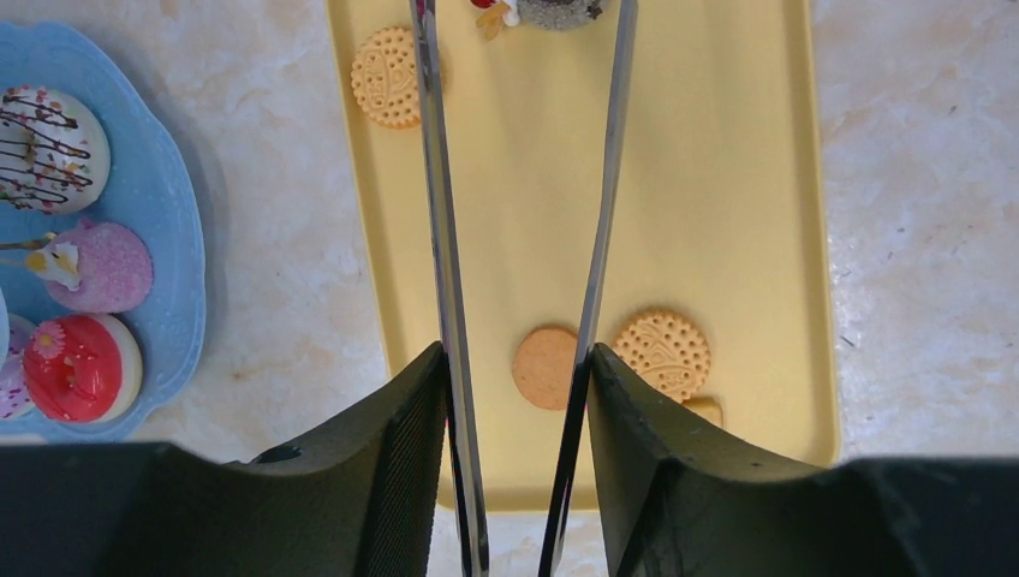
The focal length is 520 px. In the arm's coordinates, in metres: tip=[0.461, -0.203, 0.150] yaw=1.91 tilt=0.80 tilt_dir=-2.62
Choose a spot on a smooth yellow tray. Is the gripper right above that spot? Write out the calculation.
Smooth yellow tray: at (716, 257)
Where the gripper would land: (561, 305)
Offset right in the picture ≈ 0.075 m
Offset up in the picture ≈ 0.026 m
Picture right, in the arm's axes = (cos(yaw), sin(yaw)) = (cos(1.91), sin(1.91)) = (-0.333, 0.943)
Picture up, in the arm's axes = (-sin(yaw), cos(yaw)) = (-0.943, -0.333)
Move = offset right · picture right + offset up · picture up = 0.075 · (-0.333, 0.943) + 0.026 · (-0.943, -0.333) = (-0.049, 0.062) m
Target = tip + move = (0.461, -0.203) + (-0.049, 0.062) = (0.412, -0.141) m
Length of the move = √((-0.049)² + 0.062²) = 0.079 m
Lined up (within 0.02 m)? 0.079 ≥ 0.02, so no
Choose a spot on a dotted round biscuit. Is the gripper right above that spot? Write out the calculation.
Dotted round biscuit: at (660, 345)
Where the gripper would land: (561, 305)
Offset right in the picture ≈ 0.049 m
Offset up in the picture ≈ -0.016 m
Picture right, in the arm's axes = (cos(yaw), sin(yaw)) = (cos(1.91), sin(1.91)) = (-0.333, 0.943)
Picture up, in the arm's axes = (-sin(yaw), cos(yaw)) = (-0.943, -0.333)
Move = offset right · picture right + offset up · picture up = 0.049 · (-0.333, 0.943) + (-0.016) · (-0.943, -0.333) = (-0.001, 0.052) m
Target = tip + move = (0.461, -0.203) + (-0.001, 0.052) = (0.460, -0.151) m
Length of the move = √((-0.001)² + 0.052²) = 0.052 m
Lined up (within 0.02 m)? 0.052 ≥ 0.02, so no
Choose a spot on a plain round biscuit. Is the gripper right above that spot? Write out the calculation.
Plain round biscuit: at (542, 360)
Where the gripper would land: (561, 305)
Offset right in the picture ≈ -0.010 m
Offset up in the picture ≈ -0.027 m
Picture right, in the arm's axes = (cos(yaw), sin(yaw)) = (cos(1.91), sin(1.91)) = (-0.333, 0.943)
Picture up, in the arm's axes = (-sin(yaw), cos(yaw)) = (-0.943, -0.333)
Move = offset right · picture right + offset up · picture up = -0.010 · (-0.333, 0.943) + (-0.027) · (-0.943, -0.333) = (0.029, 0.000) m
Target = tip + move = (0.461, -0.203) + (0.029, 0.000) = (0.490, -0.203) m
Length of the move = √(0.029² + 0.000²) = 0.029 m
Lined up (within 0.02 m)? 0.029 ≥ 0.02, so no
